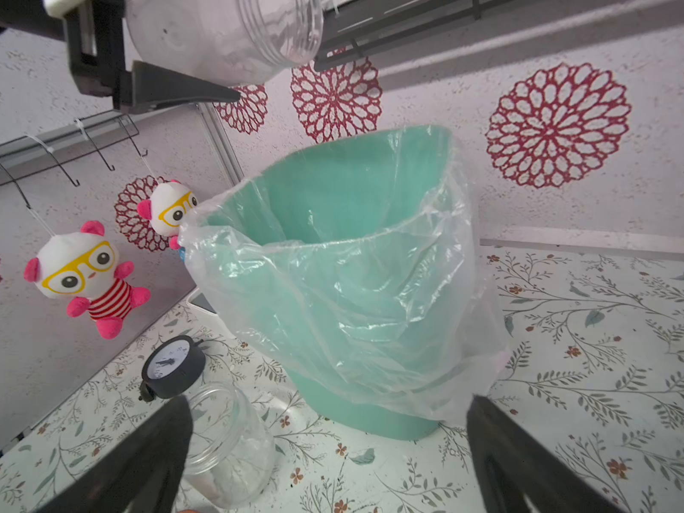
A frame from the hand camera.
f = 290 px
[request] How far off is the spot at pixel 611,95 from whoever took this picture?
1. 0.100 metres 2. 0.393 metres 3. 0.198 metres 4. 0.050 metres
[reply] 2
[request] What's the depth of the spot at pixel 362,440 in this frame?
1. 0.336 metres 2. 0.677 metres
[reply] 1
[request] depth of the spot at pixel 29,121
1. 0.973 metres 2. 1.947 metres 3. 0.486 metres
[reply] 3
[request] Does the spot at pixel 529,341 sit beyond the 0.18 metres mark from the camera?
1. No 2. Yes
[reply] 2
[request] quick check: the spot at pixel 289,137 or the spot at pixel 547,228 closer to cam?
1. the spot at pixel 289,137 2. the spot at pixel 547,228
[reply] 2
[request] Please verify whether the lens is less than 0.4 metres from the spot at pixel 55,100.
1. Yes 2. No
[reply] 2
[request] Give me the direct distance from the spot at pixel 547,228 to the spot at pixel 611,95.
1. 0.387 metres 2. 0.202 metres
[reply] 2
